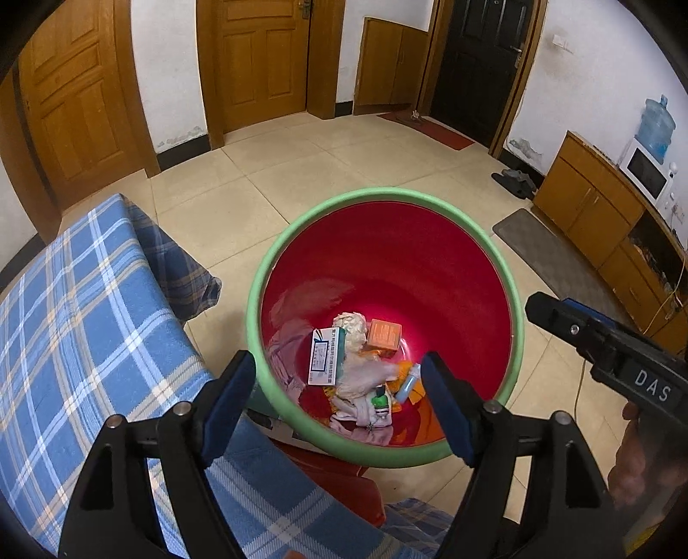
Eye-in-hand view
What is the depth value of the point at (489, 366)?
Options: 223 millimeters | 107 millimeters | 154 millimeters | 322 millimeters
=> 223 millimeters
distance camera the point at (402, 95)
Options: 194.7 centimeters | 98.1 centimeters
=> 194.7 centimeters
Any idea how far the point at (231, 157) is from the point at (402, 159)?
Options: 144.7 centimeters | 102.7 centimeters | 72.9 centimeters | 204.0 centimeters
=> 102.7 centimeters
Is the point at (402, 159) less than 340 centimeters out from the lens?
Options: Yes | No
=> Yes
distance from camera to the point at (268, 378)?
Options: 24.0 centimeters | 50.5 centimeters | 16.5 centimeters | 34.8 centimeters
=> 16.5 centimeters
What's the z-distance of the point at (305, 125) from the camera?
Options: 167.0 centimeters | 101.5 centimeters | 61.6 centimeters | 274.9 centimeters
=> 167.0 centimeters
